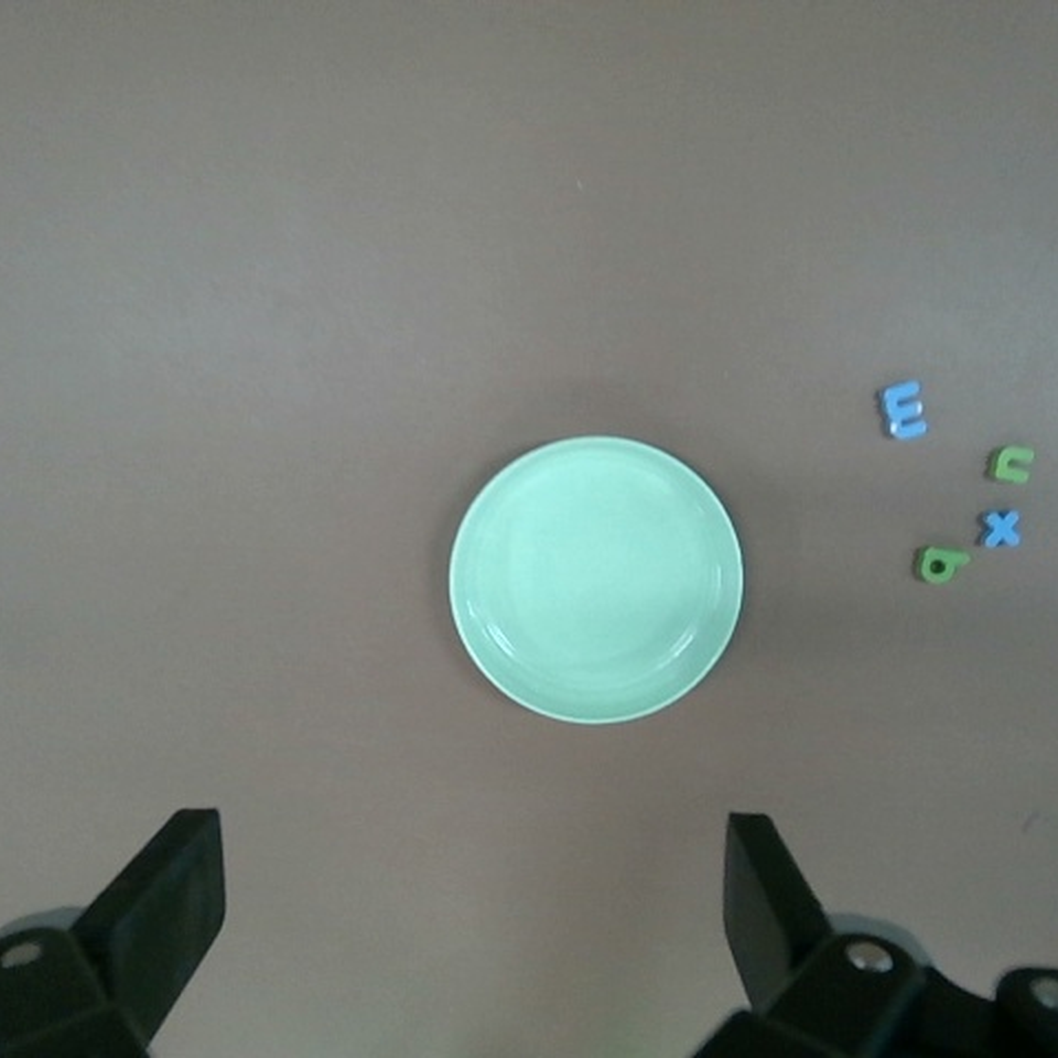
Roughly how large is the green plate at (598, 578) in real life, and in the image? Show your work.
Actual size ≈ 20.1 cm
Edges: (448, 580), (743, 580)
Apparent size = 743 - 448 = 295 px
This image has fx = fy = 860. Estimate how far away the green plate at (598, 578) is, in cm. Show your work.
Distance from the camera = focal length · actual size / apparent size = 860 · 20.1 / 295 = 58.6 cm
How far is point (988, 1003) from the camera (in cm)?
10.3
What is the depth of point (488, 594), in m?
0.604
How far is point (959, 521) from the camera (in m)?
0.602
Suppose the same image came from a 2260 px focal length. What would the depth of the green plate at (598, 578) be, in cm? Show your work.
Distance from the camera = focal length · actual size / apparent size = 2260 · 20.1 / 295 = 154.0 cm
